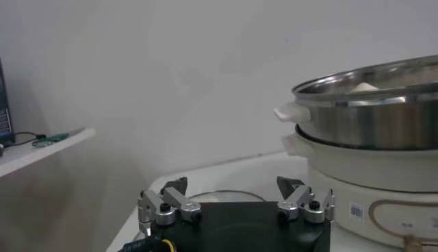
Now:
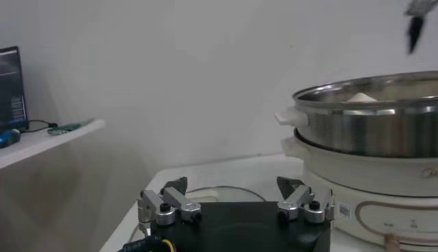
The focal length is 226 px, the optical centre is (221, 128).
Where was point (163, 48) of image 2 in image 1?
[153, 50]
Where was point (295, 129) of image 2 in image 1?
[297, 125]
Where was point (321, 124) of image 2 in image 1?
[324, 118]
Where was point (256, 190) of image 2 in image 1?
[257, 191]
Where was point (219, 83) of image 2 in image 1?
[213, 82]
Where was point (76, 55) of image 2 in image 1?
[63, 62]
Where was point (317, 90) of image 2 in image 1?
[317, 83]
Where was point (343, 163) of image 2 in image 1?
[351, 159]
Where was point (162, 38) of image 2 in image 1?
[151, 38]
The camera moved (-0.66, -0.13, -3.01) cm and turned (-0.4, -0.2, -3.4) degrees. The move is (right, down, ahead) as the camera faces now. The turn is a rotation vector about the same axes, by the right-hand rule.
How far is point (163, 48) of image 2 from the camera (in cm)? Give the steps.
In image 1: (153, 50)
Lens distortion: small
With the camera's turn undone = (153, 50) rotated by (0.4, 0.2, 3.4) degrees = (158, 44)
Disparity in x = 158 - 163 = -5 px, too small to triangulate
Depth by eye ≈ 68.5 cm
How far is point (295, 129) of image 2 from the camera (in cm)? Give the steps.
In image 1: (297, 125)
Lens distortion: small
With the camera's turn undone = (297, 125) rotated by (0.4, 0.2, 3.4) degrees = (298, 128)
Disparity in x = 298 - 295 = 3 px, too small to triangulate
Depth by eye ≈ 43.4 cm
